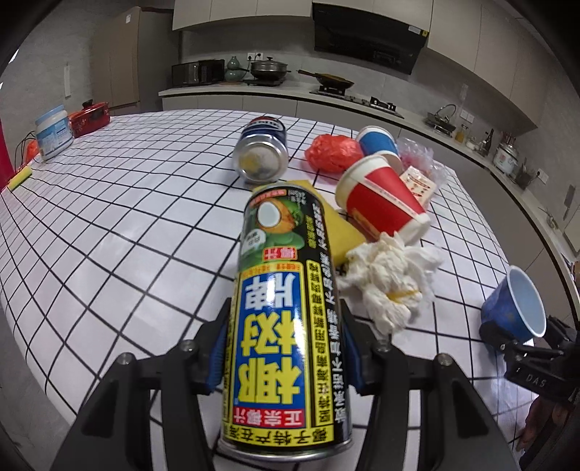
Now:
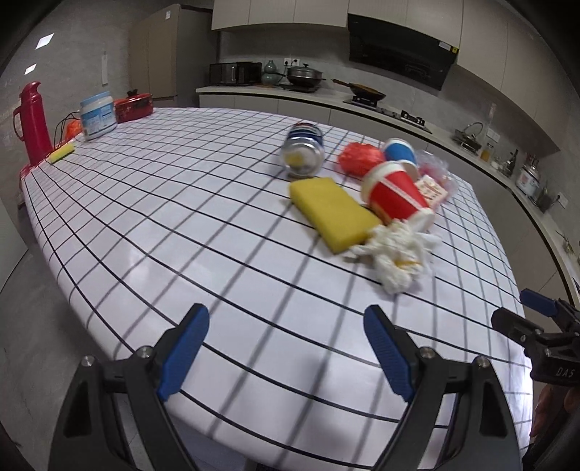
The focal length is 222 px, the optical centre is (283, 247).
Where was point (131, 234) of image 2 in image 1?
[70, 280]
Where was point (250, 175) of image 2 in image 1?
[201, 187]
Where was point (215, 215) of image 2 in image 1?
[158, 247]
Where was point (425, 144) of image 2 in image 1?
[397, 129]
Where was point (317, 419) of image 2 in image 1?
out of view
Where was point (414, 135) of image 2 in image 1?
[385, 121]
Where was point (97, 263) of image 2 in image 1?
[43, 319]
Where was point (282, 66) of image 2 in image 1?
[245, 61]
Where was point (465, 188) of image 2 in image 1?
[449, 175]
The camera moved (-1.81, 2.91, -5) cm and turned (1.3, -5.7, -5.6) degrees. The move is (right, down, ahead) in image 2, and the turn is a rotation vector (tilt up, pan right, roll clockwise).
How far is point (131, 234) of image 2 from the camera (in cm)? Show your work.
Match in image 1: (70, 280)
Lens distortion: too large to triangulate
Depth: about 20.0 cm
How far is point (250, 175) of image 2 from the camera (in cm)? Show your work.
Match in image 1: (201, 187)
Lens distortion: too large to triangulate
Depth: about 30.0 cm
